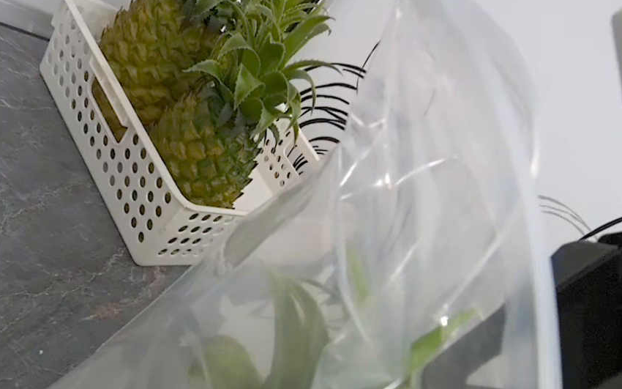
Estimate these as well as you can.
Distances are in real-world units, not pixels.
Query: What's the spatial distance between point (22, 106) and point (572, 141)? Tell me briefly.
Result: Just about 61.1cm.
Query: What's the spatial distance between point (202, 242) and point (61, 146)? Tell me briefly.
Result: Just about 15.3cm.
Query: What's the spatial distance between point (43, 37) and point (68, 68)? Tell me briefly.
Result: Just about 15.5cm.
Query: If I'm looking through this camera, how far away is point (61, 146)? Answer in a sentence.
Result: That's 43.9cm.
Query: How far does the camera sit from point (22, 106)? Tell me briefly.
Result: Estimated at 43.7cm.
Query: depth of point (68, 68)
Tell me briefly.
Result: Approximately 46.1cm.
Query: quick check: point (43, 37) or point (186, 185) closer to cam? Answer in a sentence.
Result: The nearer one is point (186, 185).
Query: What's the distance from my viewpoint to point (202, 242)? Answer in a sentence.
Result: I'd estimate 43.2cm.
